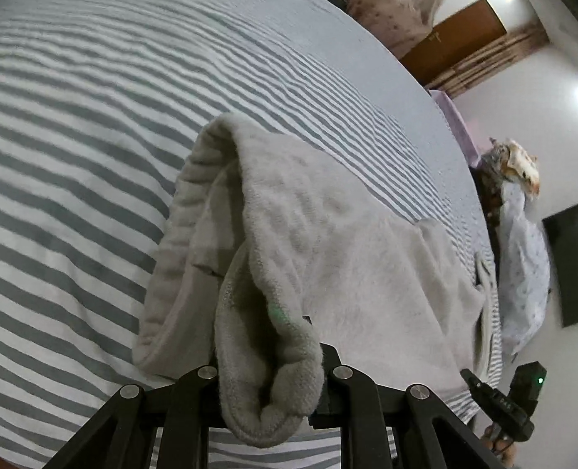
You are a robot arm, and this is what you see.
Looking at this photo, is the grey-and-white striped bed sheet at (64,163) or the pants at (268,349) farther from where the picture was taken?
the grey-and-white striped bed sheet

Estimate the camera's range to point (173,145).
15.8 cm

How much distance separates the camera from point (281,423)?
6.2 cm

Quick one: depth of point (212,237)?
11.6 cm

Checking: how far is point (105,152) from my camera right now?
12.9 cm

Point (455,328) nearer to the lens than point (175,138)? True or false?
false

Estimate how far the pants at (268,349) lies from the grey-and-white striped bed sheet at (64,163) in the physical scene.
16.1 cm

